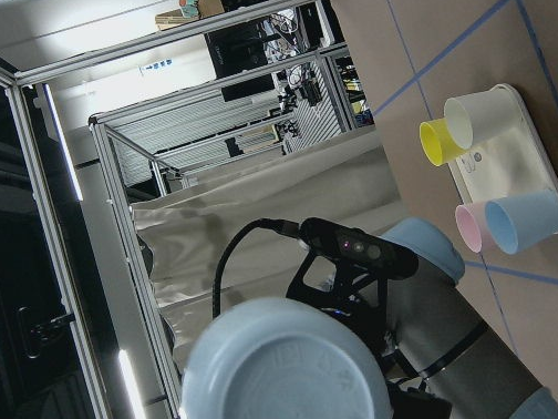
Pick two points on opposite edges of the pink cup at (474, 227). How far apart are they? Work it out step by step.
Real span ≈ 7.4 cm
Opposite edges: (468, 204), (480, 251)
Span in the image = √((480 - 468)² + (251 - 204)²) = 49 px
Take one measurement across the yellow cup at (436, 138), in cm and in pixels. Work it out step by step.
Real span ≈ 7.6 cm
Opposite edges: (425, 122), (451, 160)
Span in the image = √((451 - 425)² + (160 - 122)²) = 46 px
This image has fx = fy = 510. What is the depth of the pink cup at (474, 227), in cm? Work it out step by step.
Depth = focal length × real span / span in the image = 510 × 7.4 / 49 = 77.0 cm
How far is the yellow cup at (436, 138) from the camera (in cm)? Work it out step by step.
Depth = focal length × real span / span in the image = 510 × 7.6 / 46 = 84.3 cm
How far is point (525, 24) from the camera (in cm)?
64.6
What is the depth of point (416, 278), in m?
0.469
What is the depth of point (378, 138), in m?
1.999
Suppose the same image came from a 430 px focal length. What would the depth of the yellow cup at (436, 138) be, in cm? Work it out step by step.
Depth = focal length × real span / span in the image = 430 × 7.6 / 46 = 71.0 cm
